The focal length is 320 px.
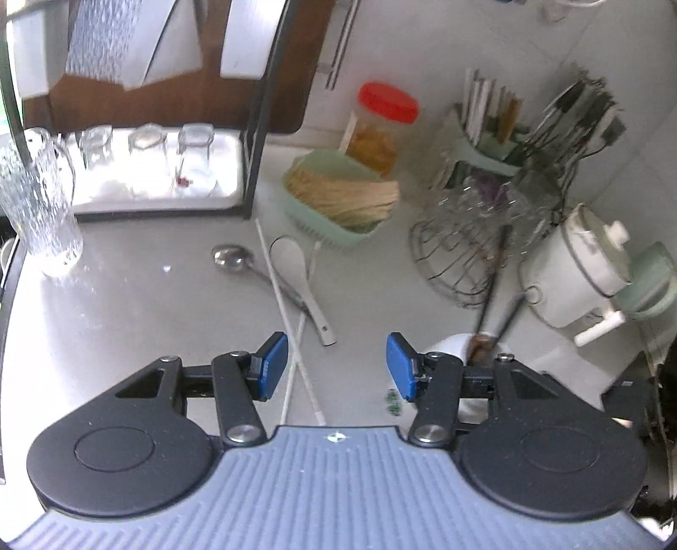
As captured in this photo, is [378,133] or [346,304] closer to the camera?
[346,304]

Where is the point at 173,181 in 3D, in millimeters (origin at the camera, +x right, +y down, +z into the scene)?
(-222, -115, 380)

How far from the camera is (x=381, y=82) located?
452 mm

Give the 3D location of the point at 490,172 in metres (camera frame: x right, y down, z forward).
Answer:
(0.273, -0.168, 0.504)

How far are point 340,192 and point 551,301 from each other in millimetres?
419

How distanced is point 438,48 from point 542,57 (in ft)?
0.78

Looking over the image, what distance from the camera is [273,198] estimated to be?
455 millimetres

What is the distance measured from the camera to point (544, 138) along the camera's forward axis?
530 mm

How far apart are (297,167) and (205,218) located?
0.14 meters

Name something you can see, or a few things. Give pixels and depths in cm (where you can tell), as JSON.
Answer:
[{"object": "hanging utensils", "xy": [584, 114], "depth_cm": 43.8}, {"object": "wire glass rack", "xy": [470, 237]}]

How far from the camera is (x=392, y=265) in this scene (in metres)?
0.46

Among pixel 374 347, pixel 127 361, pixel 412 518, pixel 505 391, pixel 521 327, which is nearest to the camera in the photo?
pixel 412 518

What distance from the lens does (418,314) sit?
1.393 ft

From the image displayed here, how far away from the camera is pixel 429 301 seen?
1.458ft

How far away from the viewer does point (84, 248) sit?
1.010ft

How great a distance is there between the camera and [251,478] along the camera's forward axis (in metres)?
0.04

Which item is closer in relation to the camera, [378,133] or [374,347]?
[374,347]

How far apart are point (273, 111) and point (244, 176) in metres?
0.10
